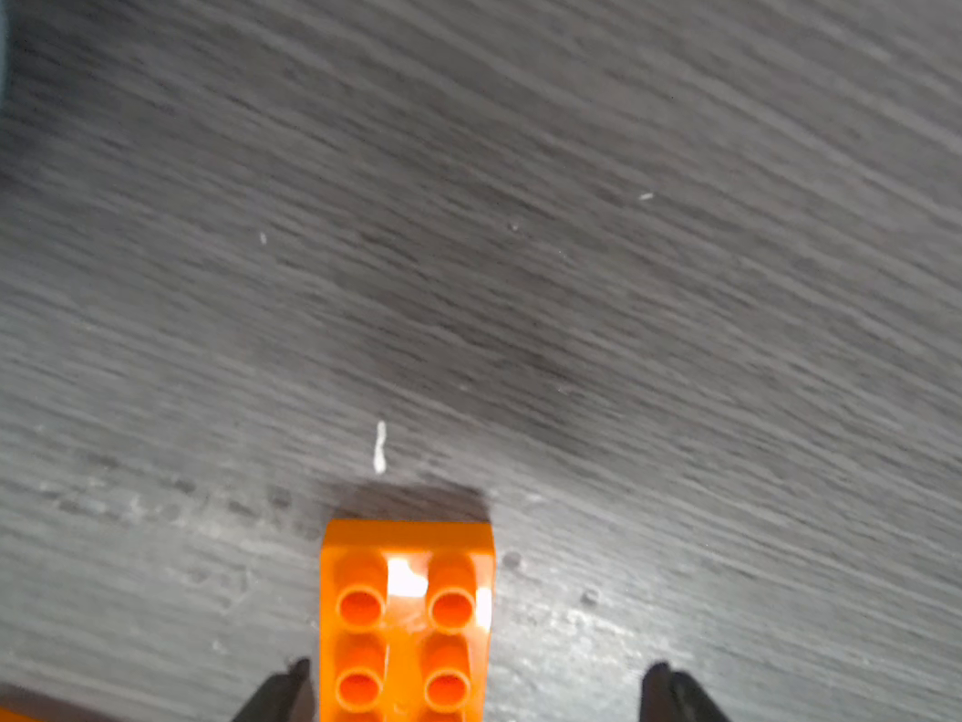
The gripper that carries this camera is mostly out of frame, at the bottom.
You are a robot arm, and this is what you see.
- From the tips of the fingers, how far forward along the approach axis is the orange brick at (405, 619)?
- Around 1.6 centimetres
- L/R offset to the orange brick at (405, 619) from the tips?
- 1.1 centimetres left
